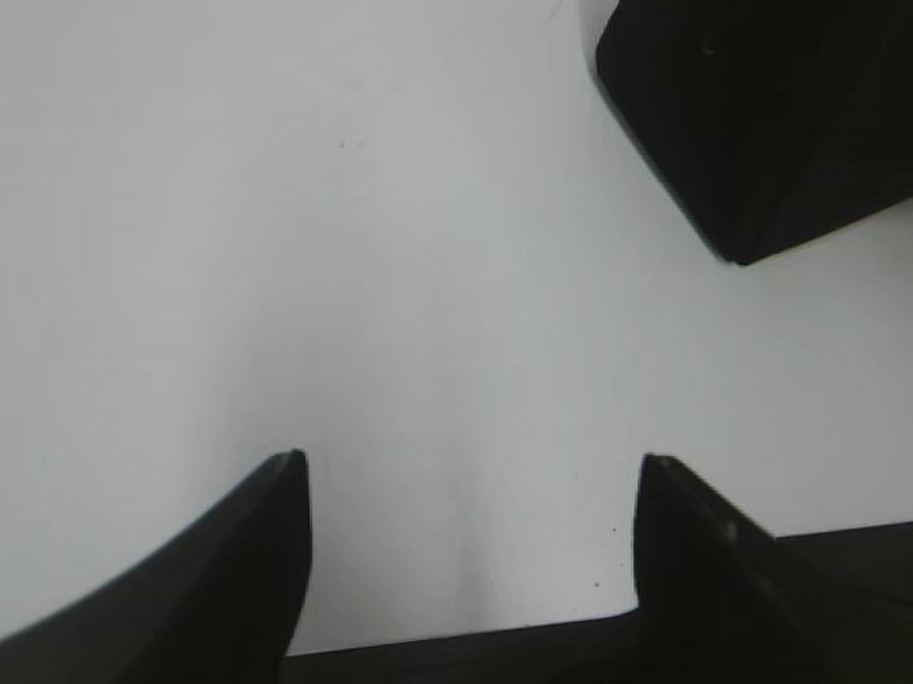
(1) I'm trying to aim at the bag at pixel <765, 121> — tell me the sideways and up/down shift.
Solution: 5.5 inches right, 1.6 inches up
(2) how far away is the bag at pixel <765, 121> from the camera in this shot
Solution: 13.0 inches
